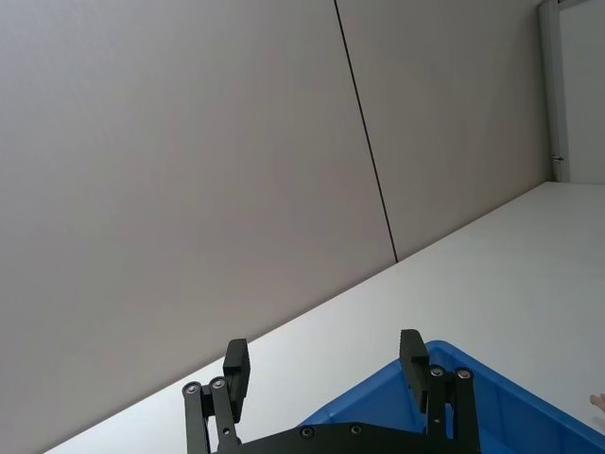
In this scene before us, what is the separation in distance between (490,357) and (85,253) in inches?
18.80

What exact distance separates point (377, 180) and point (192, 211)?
0.305 metres

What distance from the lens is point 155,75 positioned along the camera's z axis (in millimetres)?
452

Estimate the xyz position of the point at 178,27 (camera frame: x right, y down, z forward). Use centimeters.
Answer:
(-15.5, -23.9, 45.6)

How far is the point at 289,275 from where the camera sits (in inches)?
22.67

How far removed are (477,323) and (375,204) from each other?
0.825ft

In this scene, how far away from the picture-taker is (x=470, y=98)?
2.236 feet

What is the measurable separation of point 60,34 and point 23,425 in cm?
45.3

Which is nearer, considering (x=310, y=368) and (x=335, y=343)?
(x=310, y=368)

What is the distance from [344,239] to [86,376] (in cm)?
40.6

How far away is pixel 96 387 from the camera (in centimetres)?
47.1

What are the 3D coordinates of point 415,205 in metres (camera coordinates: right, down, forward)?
(0.200, -0.028, 0.668)

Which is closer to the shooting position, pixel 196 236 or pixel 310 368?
pixel 310 368

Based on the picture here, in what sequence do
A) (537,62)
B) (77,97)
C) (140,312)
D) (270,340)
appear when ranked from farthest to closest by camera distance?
(537,62), (270,340), (140,312), (77,97)

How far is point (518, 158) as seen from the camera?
767 mm

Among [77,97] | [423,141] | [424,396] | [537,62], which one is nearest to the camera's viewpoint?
[424,396]

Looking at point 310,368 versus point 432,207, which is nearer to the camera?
point 310,368

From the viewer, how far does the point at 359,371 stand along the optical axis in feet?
1.426

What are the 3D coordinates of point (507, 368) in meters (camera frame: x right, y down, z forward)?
(0.208, 0.151, 0.379)

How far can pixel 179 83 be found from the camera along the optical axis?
1.527ft

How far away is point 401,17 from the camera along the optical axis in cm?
59.2

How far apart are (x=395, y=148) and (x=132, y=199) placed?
1.361 ft

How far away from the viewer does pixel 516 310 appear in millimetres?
455
